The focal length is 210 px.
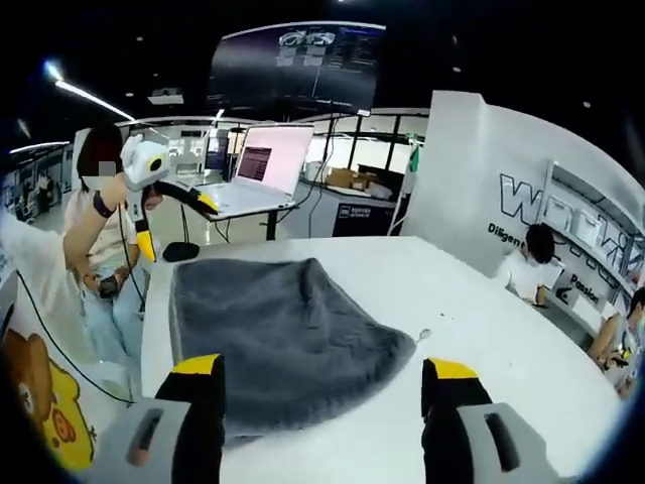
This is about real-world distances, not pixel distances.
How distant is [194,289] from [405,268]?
61.8 cm

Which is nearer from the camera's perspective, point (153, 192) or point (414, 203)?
point (153, 192)

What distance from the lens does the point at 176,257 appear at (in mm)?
434

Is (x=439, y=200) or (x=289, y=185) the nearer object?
(x=289, y=185)

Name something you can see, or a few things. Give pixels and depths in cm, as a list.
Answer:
- grey towel (277,338): 29.5 cm
- lit screen (268,161): 63.4 cm

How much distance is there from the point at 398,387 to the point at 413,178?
102.18 inches

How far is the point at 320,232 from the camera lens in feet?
8.331

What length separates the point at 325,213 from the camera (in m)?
2.424

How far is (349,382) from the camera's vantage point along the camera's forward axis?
0.804 feet

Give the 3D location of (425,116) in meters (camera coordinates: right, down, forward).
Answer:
(1.841, -2.605, 2.893)

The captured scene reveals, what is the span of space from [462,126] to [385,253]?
2635mm

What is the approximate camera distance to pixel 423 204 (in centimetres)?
262.3

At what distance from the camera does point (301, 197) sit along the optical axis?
2.656 metres

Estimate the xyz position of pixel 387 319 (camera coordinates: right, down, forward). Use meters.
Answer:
(0.131, 0.125, 0.418)

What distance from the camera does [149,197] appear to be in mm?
270

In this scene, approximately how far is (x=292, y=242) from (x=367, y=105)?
1.592 ft

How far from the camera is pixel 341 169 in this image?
288.9 centimetres

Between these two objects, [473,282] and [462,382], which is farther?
[473,282]
